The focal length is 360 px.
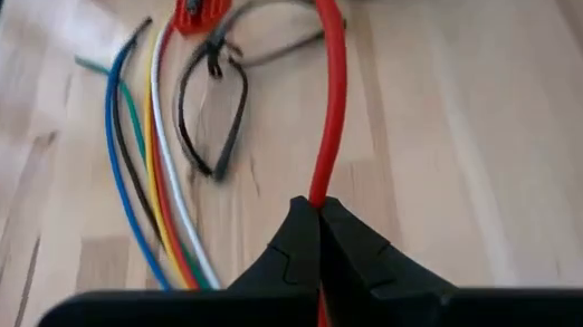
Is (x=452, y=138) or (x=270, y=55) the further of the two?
(x=270, y=55)

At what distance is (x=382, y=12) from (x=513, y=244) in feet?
0.554

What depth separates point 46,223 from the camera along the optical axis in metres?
0.281

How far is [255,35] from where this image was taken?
28.1 centimetres

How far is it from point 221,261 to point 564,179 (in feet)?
0.634

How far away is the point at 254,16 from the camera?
0.947 ft

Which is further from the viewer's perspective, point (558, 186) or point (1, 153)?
point (1, 153)

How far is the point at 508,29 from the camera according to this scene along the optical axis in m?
0.220

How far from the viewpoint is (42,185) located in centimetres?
29.8

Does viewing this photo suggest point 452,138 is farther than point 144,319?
Yes

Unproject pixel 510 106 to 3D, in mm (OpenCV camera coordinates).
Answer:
(123, -32, 205)

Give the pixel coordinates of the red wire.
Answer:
(337, 90)

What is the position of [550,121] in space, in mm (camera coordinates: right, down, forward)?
(138, -23, 196)

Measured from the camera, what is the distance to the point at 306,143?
0.236 m

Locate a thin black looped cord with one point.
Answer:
(220,103)

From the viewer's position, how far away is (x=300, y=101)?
0.248 metres

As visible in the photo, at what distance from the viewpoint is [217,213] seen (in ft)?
0.780

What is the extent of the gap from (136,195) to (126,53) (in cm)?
14.0

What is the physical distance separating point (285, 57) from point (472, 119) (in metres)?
0.133
